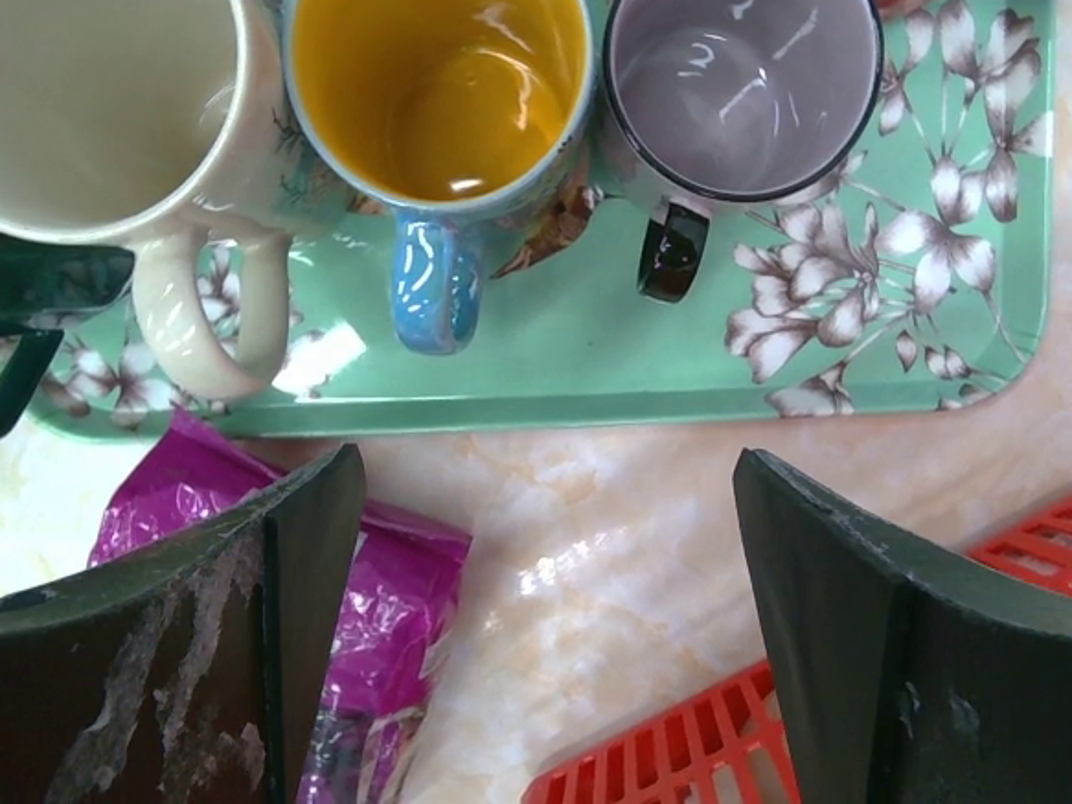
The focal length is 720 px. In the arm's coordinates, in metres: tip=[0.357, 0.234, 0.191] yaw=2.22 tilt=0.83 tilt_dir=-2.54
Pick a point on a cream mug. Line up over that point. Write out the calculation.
Cream mug: pixel (140, 131)
Spot straight below the gripper: (535, 399)
Error right in the image ≈ -0.143 m
Error up in the image ≈ 0.098 m
Image right, in the arm's axes = (cos(yaw), sin(yaw)) = (cos(2.22), sin(2.22)) = (-0.605, 0.797)
Image up, in the arm's axes = (-sin(yaw), cos(yaw)) = (-0.797, -0.605)
Move = error right × image right + error up × image up = -0.143 × (-0.605, 0.797) + 0.098 × (-0.797, -0.605) = (0.008, -0.173) m
Target = tip + move = (0.357, 0.234) + (0.008, -0.173) = (0.365, 0.061) m
Distance to move = √(0.008² + (-0.173)²) = 0.173 m
Lined up to begin with (within 0.02 m)? 0.173 ≥ 0.02, so no
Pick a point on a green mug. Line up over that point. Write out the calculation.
Green mug: pixel (35, 287)
Spot straight below the gripper: (535, 399)
Error right in the image ≈ -0.166 m
Error up in the image ≈ 0.042 m
Image right, in the arm's axes = (cos(yaw), sin(yaw)) = (cos(2.22), sin(2.22)) = (-0.605, 0.797)
Image up, in the arm's axes = (-sin(yaw), cos(yaw)) = (-0.797, -0.605)
Move = error right × image right + error up × image up = -0.166 × (-0.605, 0.797) + 0.042 × (-0.797, -0.605) = (0.067, -0.158) m
Target = tip + move = (0.357, 0.234) + (0.067, -0.158) = (0.424, 0.076) m
Distance to move = √(0.067² + (-0.158)²) = 0.172 m
Lined up to begin with (within 0.02 m)? 0.172 ≥ 0.02, so no
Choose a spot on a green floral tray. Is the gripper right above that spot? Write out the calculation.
Green floral tray: pixel (889, 289)
Spot straight below the gripper: (535, 399)
Error right in the image ≈ 0.157 m
Error up in the image ≈ 0.049 m
Image right, in the arm's axes = (cos(yaw), sin(yaw)) = (cos(2.22), sin(2.22)) = (-0.605, 0.797)
Image up, in the arm's axes = (-sin(yaw), cos(yaw)) = (-0.797, -0.605)
Move = error right × image right + error up × image up = 0.157 × (-0.605, 0.797) + 0.049 × (-0.797, -0.605) = (-0.134, 0.095) m
Target = tip + move = (0.357, 0.234) + (-0.134, 0.095) = (0.223, 0.329) m
Distance to move = √((-0.134)² + 0.095²) = 0.164 m
Lined up (within 0.02 m)? 0.164 ≥ 0.02, so no
